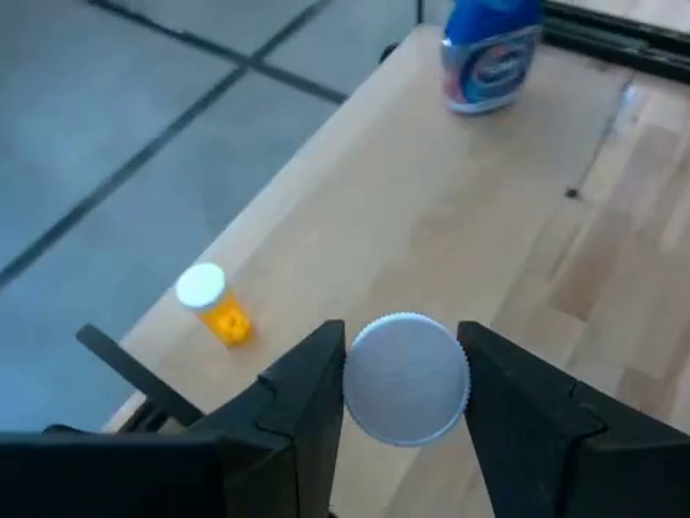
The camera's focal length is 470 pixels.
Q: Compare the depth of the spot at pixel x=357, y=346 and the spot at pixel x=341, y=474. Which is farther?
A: the spot at pixel x=341, y=474
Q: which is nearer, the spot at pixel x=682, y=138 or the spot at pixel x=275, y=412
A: the spot at pixel x=275, y=412
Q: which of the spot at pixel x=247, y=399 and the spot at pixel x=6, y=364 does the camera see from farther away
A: the spot at pixel x=6, y=364
